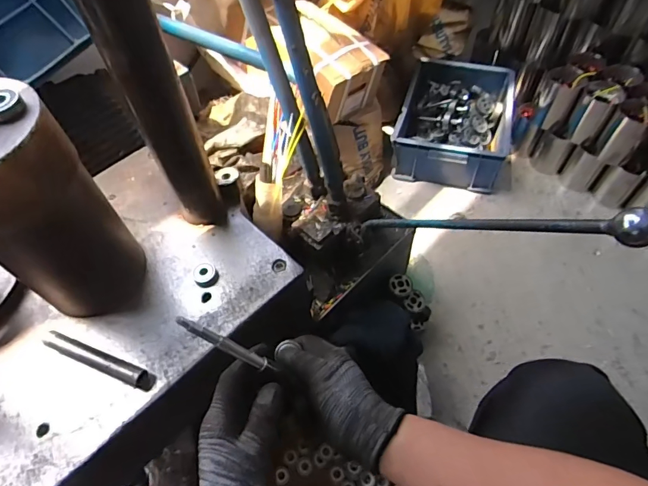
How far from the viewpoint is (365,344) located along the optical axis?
0.661m

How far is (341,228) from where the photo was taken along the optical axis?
707mm

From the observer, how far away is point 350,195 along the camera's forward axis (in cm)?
73.1

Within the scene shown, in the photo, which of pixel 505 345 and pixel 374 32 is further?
pixel 374 32

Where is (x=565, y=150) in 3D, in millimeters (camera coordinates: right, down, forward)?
(626, -241, 1097)

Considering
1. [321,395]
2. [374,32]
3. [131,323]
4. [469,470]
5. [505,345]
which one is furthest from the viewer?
[374,32]

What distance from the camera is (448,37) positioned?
4.118 ft

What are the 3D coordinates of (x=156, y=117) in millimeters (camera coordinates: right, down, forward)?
(-185, -138, 456)

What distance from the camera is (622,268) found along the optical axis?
97.3 cm

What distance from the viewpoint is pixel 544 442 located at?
46.9cm

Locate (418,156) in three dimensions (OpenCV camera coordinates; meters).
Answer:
(0.247, -0.229, 1.106)

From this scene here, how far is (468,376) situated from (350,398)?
584mm

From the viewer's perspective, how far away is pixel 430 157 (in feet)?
3.578

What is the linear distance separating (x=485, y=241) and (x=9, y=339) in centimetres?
92.1

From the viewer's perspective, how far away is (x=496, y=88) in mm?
1246

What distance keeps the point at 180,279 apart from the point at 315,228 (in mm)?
237

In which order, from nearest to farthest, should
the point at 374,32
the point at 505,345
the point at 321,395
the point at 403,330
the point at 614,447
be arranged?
1. the point at 321,395
2. the point at 614,447
3. the point at 403,330
4. the point at 505,345
5. the point at 374,32

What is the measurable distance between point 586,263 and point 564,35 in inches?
24.08

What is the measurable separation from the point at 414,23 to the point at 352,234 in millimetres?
734

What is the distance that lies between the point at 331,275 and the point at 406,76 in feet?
2.552

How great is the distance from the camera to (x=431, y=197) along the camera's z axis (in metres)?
1.155

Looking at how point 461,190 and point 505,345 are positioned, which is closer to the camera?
point 505,345

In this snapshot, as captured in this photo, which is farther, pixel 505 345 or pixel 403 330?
pixel 505 345
